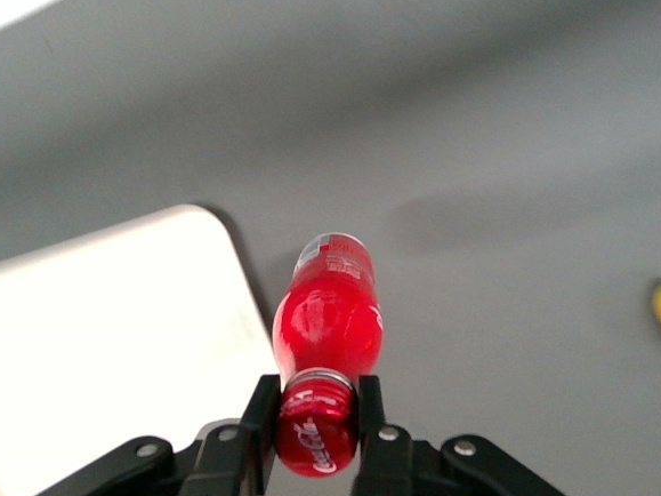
**please estimate depth for the surface at (137, 12)
Round it. Say it as you would aloud.**
Thirty-eight centimetres.

**What distance is the surface at (578, 374) from the camera at? Round it. Say it as you would aloud.**
Forty-four centimetres.

**Distance of the surface at (578, 374) relative to the surface at (468, 373)? Round it. Say it as you would aloud.**
Eleven centimetres.

